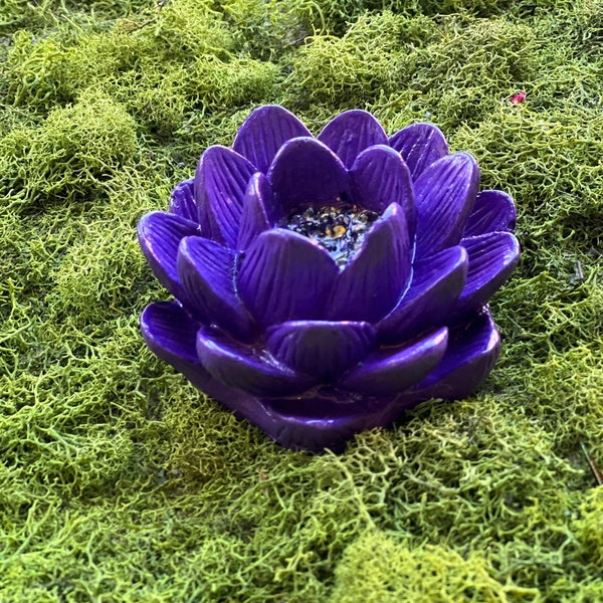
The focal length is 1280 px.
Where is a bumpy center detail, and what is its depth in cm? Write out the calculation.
Pixel: (333, 228)
Endpoints: (280, 221), (367, 232)
Span in the image = sqrt((367 - 280)^2 + (232 - 221)^2) = 88 px
Actual span: about 2.7 cm
Depth = focal length * actual span / span in the image = 1280 * 2.7 / 88 = 39.3 cm
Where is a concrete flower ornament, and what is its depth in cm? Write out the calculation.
Pixel: (329, 274)
Endpoints: (145, 311), (519, 250)
Span in the image = sqrt((519 - 145)^2 + (311 - 250)^2) = 379 px
Actual span: about 11.3 cm
Depth = focal length * actual span / span in the image = 1280 * 11.3 / 379 = 38.2 cm
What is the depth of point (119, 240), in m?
0.458
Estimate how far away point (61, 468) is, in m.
0.398
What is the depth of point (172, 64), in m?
0.520
